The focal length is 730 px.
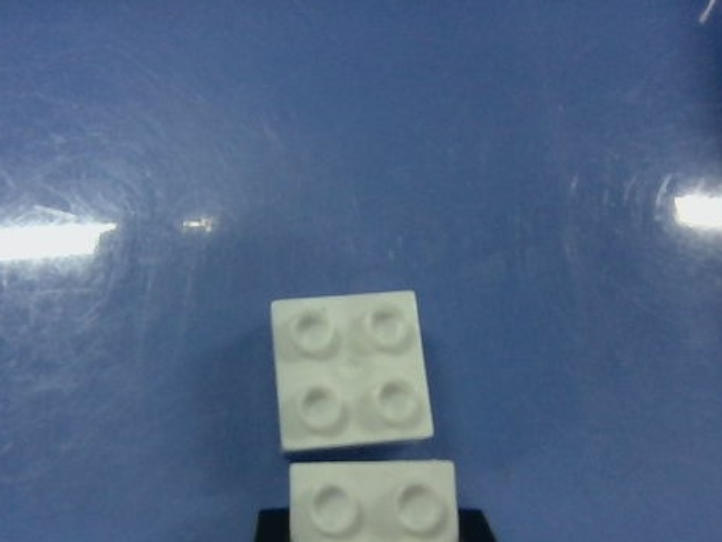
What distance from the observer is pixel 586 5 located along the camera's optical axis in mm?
217

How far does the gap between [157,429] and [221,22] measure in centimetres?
11.0

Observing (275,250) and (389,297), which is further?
(275,250)

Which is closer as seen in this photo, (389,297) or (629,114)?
(389,297)

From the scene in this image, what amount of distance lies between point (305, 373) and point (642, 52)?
0.449 ft

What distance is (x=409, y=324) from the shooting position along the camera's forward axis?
0.16 meters

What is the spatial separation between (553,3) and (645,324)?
3.74 inches

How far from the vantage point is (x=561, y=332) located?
185 millimetres

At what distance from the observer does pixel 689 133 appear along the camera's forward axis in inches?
8.17

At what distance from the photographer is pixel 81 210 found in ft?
0.58

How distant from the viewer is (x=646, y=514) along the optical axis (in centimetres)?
17.4

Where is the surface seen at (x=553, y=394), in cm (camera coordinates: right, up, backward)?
(4.6, -3.0, -18.0)

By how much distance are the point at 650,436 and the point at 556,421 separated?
0.075ft

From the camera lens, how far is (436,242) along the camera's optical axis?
0.19 m

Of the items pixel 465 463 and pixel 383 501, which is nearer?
pixel 383 501

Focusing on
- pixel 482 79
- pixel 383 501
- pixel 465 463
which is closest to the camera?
pixel 383 501

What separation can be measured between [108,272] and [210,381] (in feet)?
0.12

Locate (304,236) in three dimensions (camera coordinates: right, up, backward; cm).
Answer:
(-1.4, 0.9, -18.4)

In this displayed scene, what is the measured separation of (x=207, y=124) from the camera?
190 millimetres

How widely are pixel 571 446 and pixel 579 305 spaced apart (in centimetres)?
3.5

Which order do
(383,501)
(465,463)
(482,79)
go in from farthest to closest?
(482,79) → (465,463) → (383,501)

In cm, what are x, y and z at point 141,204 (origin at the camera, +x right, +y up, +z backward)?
(-5.5, 1.7, -18.1)

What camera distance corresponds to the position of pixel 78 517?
15.7 cm
